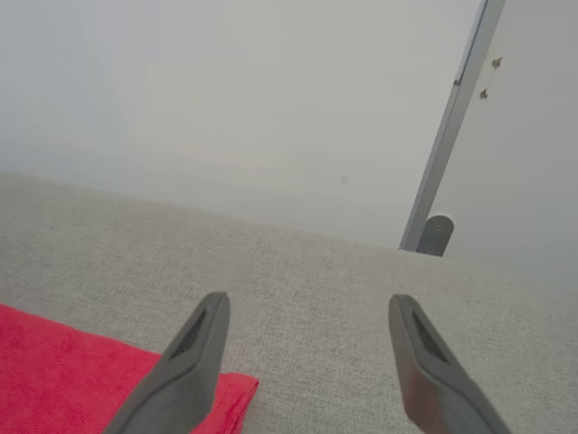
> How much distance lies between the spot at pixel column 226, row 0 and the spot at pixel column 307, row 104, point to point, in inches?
5.7 in
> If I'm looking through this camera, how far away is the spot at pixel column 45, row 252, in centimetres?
29.5 cm
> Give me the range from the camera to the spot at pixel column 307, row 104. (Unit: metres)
0.509 m
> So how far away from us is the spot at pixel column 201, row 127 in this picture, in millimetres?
551 mm
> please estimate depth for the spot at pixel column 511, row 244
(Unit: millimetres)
659 mm
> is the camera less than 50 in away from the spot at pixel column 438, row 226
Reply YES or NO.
YES
